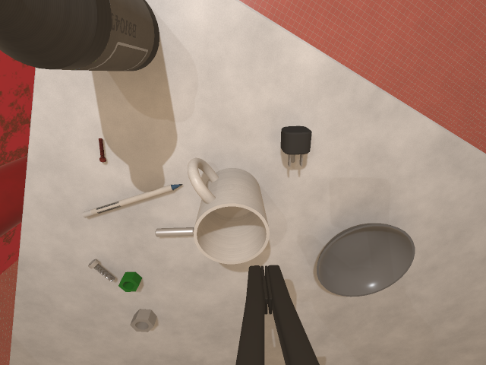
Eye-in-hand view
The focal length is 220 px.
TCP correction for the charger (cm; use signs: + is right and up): [4.1, 4.5]
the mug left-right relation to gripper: left
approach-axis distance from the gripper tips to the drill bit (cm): 15.0
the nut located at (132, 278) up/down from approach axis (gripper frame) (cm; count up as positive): -15.6
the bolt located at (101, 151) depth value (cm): 24.5
